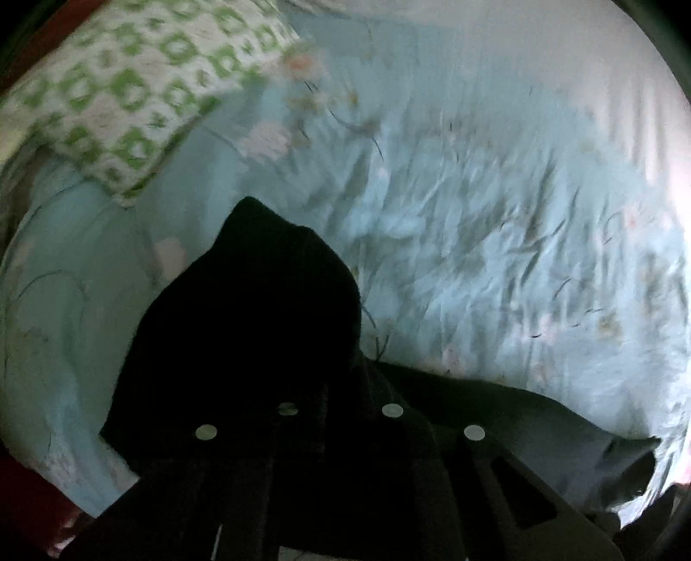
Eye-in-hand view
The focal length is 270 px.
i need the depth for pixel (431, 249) 0.212 meters.
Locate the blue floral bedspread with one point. (497, 225)
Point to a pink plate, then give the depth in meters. No pink plate in view.
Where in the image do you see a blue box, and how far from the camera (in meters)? Not found.
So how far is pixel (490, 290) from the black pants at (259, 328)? 0.188 meters.
